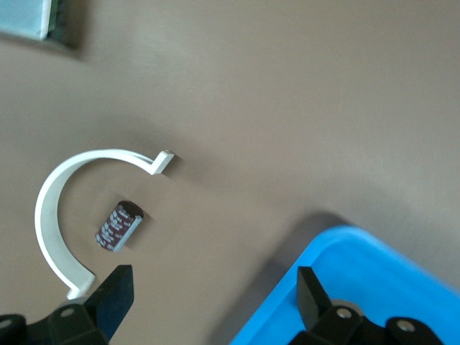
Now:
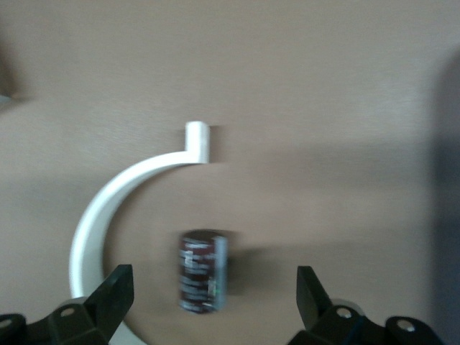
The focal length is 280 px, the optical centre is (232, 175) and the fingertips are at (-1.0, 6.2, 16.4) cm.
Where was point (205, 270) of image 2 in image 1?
[119, 228]
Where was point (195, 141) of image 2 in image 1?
[160, 160]
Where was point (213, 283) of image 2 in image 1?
[119, 237]
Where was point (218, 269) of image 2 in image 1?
[127, 232]
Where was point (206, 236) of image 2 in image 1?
[132, 212]
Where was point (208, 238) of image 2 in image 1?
[132, 214]
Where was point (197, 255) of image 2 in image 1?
[120, 219]
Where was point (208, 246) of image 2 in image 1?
[128, 218]
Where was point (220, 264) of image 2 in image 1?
[129, 231]
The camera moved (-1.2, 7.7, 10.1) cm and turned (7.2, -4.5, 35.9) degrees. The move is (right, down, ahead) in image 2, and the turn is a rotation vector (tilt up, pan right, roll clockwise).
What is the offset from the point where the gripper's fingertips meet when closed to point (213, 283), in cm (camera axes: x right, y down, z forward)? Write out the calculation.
In image 1: (119, 237)
Lens distortion: small
Without the rotation = (119, 237) rotated by (-7.2, 4.5, -35.9) degrees = (207, 322)
Disparity in y = 322 − 283 = 39 px
Pixels from centre = 322 − 175 = 147 px
Depth = (focal length × move down − pixels from centre × move ahead) ÷ disparity = (280 × 7.7 − 147 × 10.1) ÷ 39 = (2156 − 1484.7) ÷ 39 = 671.3 ÷ 39 = 17.2 cm
Right of the camera = (x − centre x) × depth ÷ focal length = (213 − 232) × 17.2 ÷ 280 = -1.2 cm
Down from the camera = (y − centre y) × depth ÷ focal length = (283 − 175) × 17.2 ÷ 280 = 6.6 cm
Offset = (right, down, depth) − fingertips = (-1.2, 6.6, 17.2) − (-1.0, 6.2, 16.4) = (-0.2, 0.4, 0.8) cm
Between the fingers? maybe
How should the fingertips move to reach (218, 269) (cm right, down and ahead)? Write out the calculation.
In image 1: (127, 232)
Lens distortion: small
Without the rotation = (127, 232) rotated by (-7.2, 4.5, -35.9) degrees = (211, 312)
Disparity in y = 312 − 269 = 43 px
Pixels from centre = 312 − 175 = 137 px
Depth = (focal length × move down − pixels from centre × move ahead) ÷ disparity = (280 × 7.7 − 137 × 10.1) ÷ 43 = (2156 − 1383.7) ÷ 43 = 772.3 ÷ 43 = 18.0 cm
Right of the camera = (x − centre x) × depth ÷ focal length = (218 − 232) × 18.0 ÷ 280 = -0.9 cm
Down from the camera = (y − centre y) × depth ÷ focal length = (269 − 175) × 18.0 ÷ 280 = 6.0 cm
Offset = (right, down, depth) − fingertips = (-0.9, 6.0, 18.0) − (-1.0, 6.2, 16.4) = (0.1, -0.2, 1.6) cm
Between the fingers? no
